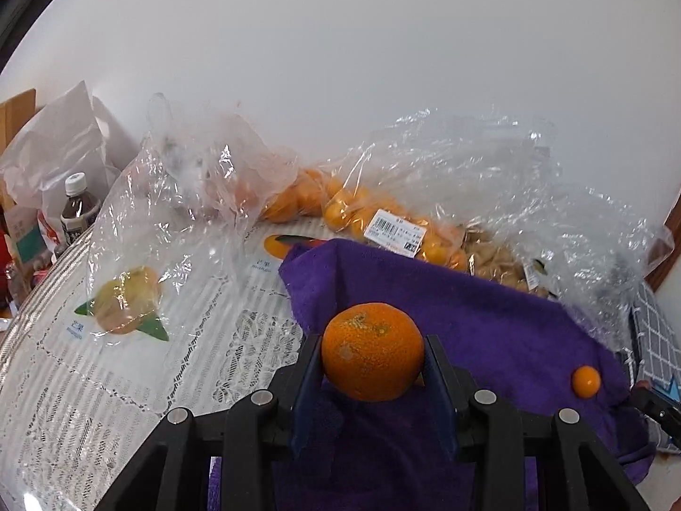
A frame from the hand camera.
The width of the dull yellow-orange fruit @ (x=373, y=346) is 0.04 meters.
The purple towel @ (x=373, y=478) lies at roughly 0.13 meters from the camera.
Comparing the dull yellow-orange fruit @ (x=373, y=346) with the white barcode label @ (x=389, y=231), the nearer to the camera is the dull yellow-orange fruit.
